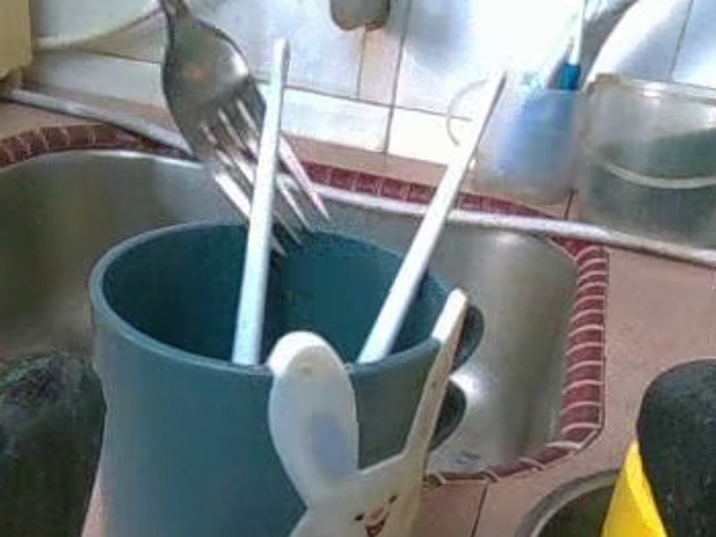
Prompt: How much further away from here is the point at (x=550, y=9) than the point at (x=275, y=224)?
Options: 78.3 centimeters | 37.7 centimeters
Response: 37.7 centimeters

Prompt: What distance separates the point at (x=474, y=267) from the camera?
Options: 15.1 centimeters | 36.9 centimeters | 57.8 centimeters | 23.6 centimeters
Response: 57.8 centimeters

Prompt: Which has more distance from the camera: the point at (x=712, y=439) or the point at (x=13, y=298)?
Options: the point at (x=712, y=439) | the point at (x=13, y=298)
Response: the point at (x=13, y=298)

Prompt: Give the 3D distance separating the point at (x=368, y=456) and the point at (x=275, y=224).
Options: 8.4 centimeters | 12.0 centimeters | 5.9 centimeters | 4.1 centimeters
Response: 8.4 centimeters

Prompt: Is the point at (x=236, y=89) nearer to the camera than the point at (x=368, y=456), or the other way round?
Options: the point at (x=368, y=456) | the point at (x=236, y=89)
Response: the point at (x=368, y=456)

